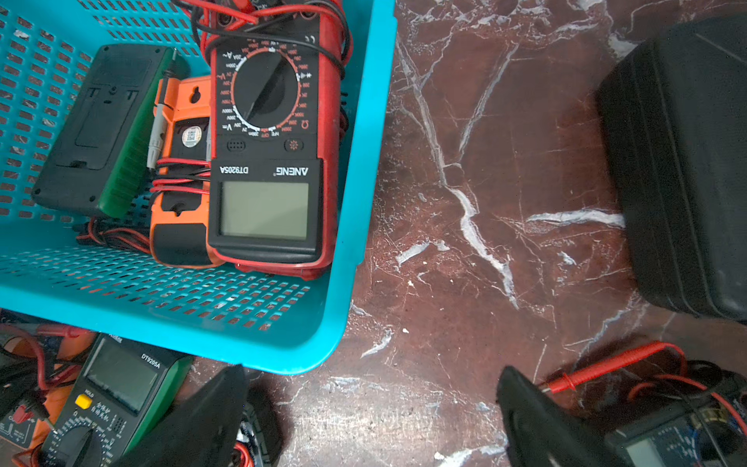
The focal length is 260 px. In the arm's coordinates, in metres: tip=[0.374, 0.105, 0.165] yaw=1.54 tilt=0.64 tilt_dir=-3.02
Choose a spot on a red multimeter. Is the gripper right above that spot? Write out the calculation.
Red multimeter: at (267, 162)
Spot straight below the gripper: (386, 317)
Gap right in the picture ≈ -0.071 m
Gap up in the picture ≈ 0.102 m
Picture right, in the arm's axes = (cos(yaw), sin(yaw)) = (cos(1.54), sin(1.54)) = (0.031, 1.000)
Picture up, in the arm's axes = (-sin(yaw), cos(yaw)) = (-1.000, 0.031)
Move = gap right × picture right + gap up × picture up = -0.071 × (0.031, 1.000) + 0.102 × (-1.000, 0.031) = (-0.104, -0.068) m
Goal = tip + move = (0.374, 0.105) + (-0.104, -0.068) = (0.270, 0.037) m
Length of the move = √((-0.104)² + (-0.068)²) = 0.124 m
Lined up (within 0.02 m)? 0.124 ≥ 0.02, so no
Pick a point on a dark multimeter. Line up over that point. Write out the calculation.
Dark multimeter: at (655, 436)
Spot straight below the gripper: (386, 317)
Gap right in the picture ≈ 0.181 m
Gap up in the picture ≈ -0.063 m
Picture right, in the arm's axes = (cos(yaw), sin(yaw)) = (cos(1.54), sin(1.54)) = (0.031, 1.000)
Picture up, in the arm's axes = (-sin(yaw), cos(yaw)) = (-1.000, 0.031)
Move = gap right × picture right + gap up × picture up = 0.181 × (0.031, 1.000) + (-0.063) × (-1.000, 0.031) = (0.069, 0.179) m
Goal = tip + move = (0.374, 0.105) + (0.069, 0.179) = (0.443, 0.284) m
Length of the move = √(0.069² + 0.179²) = 0.192 m
Lined up to begin with (within 0.02 m)? 0.192 ≥ 0.02, so no
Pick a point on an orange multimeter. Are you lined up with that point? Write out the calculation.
Orange multimeter: at (182, 193)
Spot straight below the gripper: (386, 317)
Gap right in the picture ≈ -0.173 m
Gap up in the picture ≈ 0.100 m
Picture right, in the arm's axes = (cos(yaw), sin(yaw)) = (cos(1.54), sin(1.54)) = (0.031, 1.000)
Picture up, in the arm's axes = (-sin(yaw), cos(yaw)) = (-1.000, 0.031)
Move = gap right × picture right + gap up × picture up = -0.173 × (0.031, 1.000) + 0.100 × (-1.000, 0.031) = (-0.105, -0.170) m
Goal = tip + move = (0.374, 0.105) + (-0.105, -0.170) = (0.269, -0.065) m
Length of the move = √((-0.105)² + (-0.170)²) = 0.200 m
Lined up (within 0.02 m)? 0.200 ≥ 0.02, so no
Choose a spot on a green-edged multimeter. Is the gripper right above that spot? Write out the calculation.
Green-edged multimeter: at (100, 130)
Spot straight below the gripper: (386, 317)
Gap right in the picture ≈ -0.261 m
Gap up in the picture ≈ 0.159 m
Picture right, in the arm's axes = (cos(yaw), sin(yaw)) = (cos(1.54), sin(1.54)) = (0.031, 1.000)
Picture up, in the arm's axes = (-sin(yaw), cos(yaw)) = (-1.000, 0.031)
Move = gap right × picture right + gap up × picture up = -0.261 × (0.031, 1.000) + 0.159 × (-1.000, 0.031) = (-0.167, -0.256) m
Goal = tip + move = (0.374, 0.105) + (-0.167, -0.256) = (0.207, -0.151) m
Length of the move = √((-0.167)² + (-0.256)²) = 0.306 m
Lined up (within 0.02 m)? 0.306 ≥ 0.02, so no
